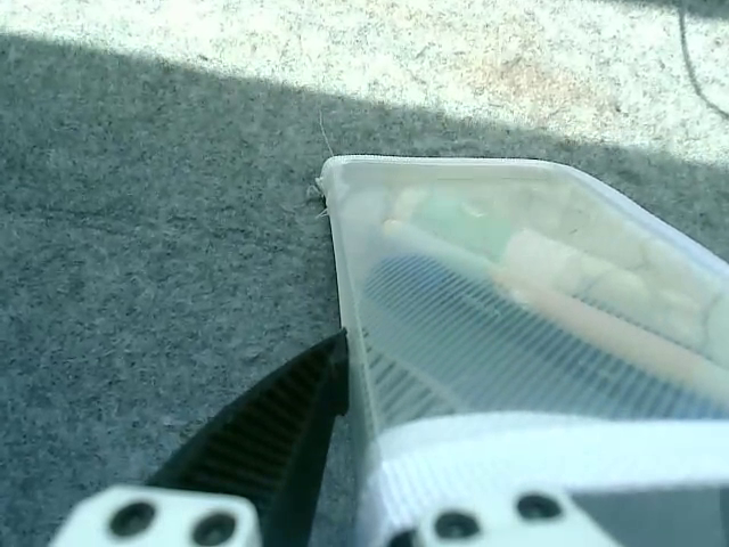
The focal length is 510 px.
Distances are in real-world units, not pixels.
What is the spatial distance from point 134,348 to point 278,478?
7.71 inches

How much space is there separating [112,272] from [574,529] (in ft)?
0.816

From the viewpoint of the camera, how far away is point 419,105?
26.9cm

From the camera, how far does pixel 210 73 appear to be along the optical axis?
269mm

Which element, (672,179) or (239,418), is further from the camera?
(672,179)

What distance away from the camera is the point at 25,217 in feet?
0.860

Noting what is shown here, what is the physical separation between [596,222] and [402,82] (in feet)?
0.395

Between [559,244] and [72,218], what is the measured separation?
240 millimetres

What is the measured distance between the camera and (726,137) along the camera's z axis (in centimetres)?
27.0

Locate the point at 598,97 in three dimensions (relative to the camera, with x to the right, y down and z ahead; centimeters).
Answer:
(12.3, -9.2, 27.1)

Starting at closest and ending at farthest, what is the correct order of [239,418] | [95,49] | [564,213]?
1. [239,418]
2. [564,213]
3. [95,49]

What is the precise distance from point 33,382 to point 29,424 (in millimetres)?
21

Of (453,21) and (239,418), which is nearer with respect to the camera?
(239,418)

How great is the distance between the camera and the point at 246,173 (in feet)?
0.869

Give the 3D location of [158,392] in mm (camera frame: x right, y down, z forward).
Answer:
(-101, 59, 256)

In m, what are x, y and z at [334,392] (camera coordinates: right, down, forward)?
(-0.007, 0.029, 0.124)

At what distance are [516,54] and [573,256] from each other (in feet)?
0.376

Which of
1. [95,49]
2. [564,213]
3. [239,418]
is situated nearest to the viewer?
[239,418]

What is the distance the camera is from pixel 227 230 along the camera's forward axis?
263 millimetres

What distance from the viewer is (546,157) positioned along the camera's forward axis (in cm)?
26.7

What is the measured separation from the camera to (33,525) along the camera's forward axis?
251 mm

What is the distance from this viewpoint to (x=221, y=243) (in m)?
0.262
